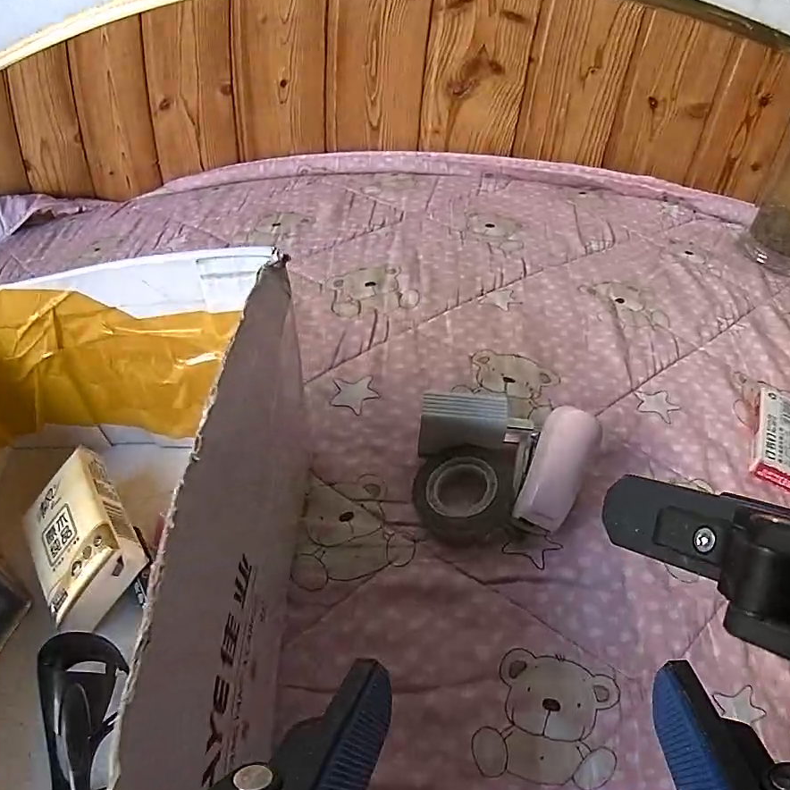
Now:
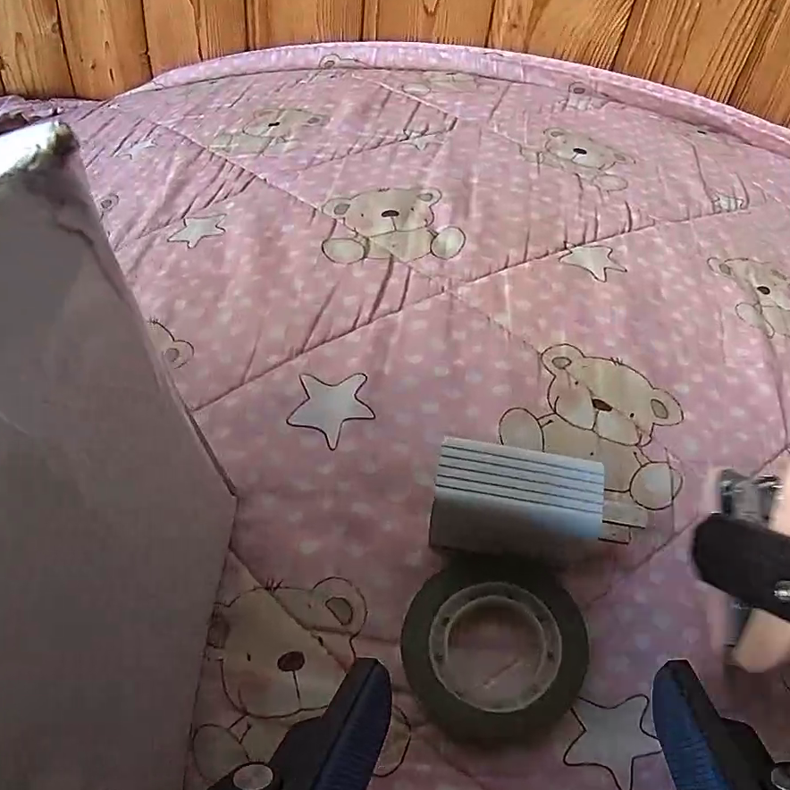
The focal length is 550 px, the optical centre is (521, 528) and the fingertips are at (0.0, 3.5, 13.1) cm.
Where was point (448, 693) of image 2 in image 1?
[437, 513]
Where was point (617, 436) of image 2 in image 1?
[518, 394]
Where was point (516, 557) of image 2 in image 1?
[471, 445]
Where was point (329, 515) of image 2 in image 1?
[360, 446]
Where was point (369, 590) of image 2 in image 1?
[387, 478]
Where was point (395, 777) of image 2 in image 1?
[409, 565]
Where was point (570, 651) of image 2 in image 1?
[499, 486]
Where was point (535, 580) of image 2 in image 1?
[484, 454]
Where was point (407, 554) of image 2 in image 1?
[406, 460]
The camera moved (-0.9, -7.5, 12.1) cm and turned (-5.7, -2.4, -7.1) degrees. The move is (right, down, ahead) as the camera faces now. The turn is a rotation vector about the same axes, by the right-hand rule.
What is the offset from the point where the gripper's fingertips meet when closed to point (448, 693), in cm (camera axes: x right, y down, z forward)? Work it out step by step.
In image 1: (437, 513)
Lens distortion: small
Corrected for the turn = (437, 513) rotated by (5.7, 2.4, 7.1) degrees = (466, 449)
Parallax in y = 449 - 693 = -244 px
Pixels from centre = 449 - 528 = -79 px
Depth = (focal length * move down - pixels from centre * move ahead) / parallax = (550 * (-7.5) - (-79) * 12.1) / (-244) = (-4125 - (-955.9)) / (-244) = -3169.1 / (-244) = 13.0 cm
Right of the camera: about -1.8 cm
Down from the camera: about 4.1 cm
Offset = (right, down, depth) - fingertips = (-1.8, 4.1, 13.0) - (0.0, 3.5, 13.1) = (-1.8, 0.6, -0.1) cm
Between the fingers? yes
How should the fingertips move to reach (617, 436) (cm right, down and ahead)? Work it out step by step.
In image 1: (518, 394)
Lens distortion: small
Corrected for the turn = (518, 394) rotated by (5.7, 2.4, 7.1) degrees = (562, 336)
Parallax in y = 336 - 436 = -100 px
Pixels from centre = 336 - 528 = -192 px
Depth = (focal length * move down - pixels from centre * move ahead) / parallax = (550 * (-7.5) - (-192) * 12.1) / (-100) = (-4125 - (-2323.2)) / (-100) = -1801.8 / (-100) = 18.0 cm
Right of the camera = (x - centre x) * depth / focal length = (617 - 521) * 18.0 / 550 = 3.1 cm
Down from the camera = (y - centre y) * depth / focal length = (436 - 528) * 18.0 / 550 = -3.0 cm
Offset = (right, down, depth) - fingertips = (3.1, -3.0, 18.0) - (0.0, 3.5, 13.1) = (3.1, -6.5, 4.9) cm
Between the fingers? no
